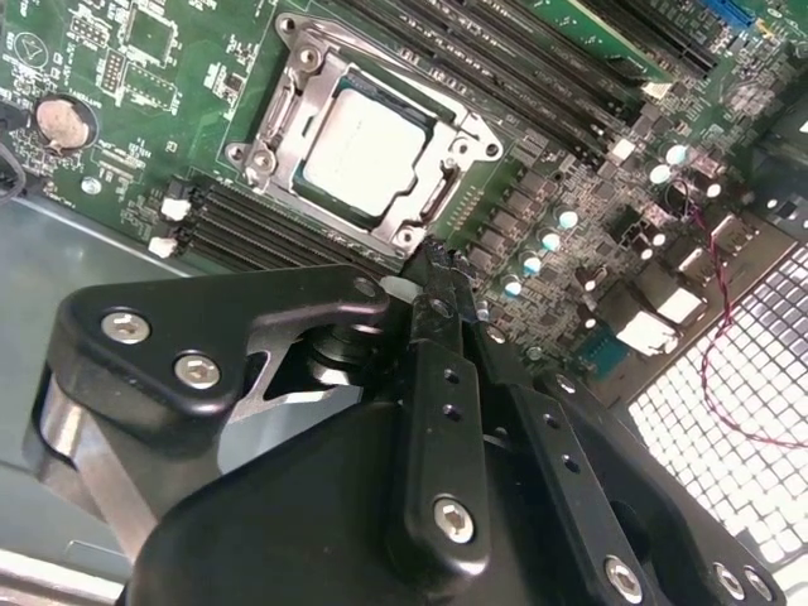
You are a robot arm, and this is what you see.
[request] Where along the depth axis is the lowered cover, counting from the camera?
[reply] 7.9 inches.
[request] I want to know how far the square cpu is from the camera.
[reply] 8.1 inches.
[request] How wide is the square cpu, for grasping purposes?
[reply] 1.7 inches.
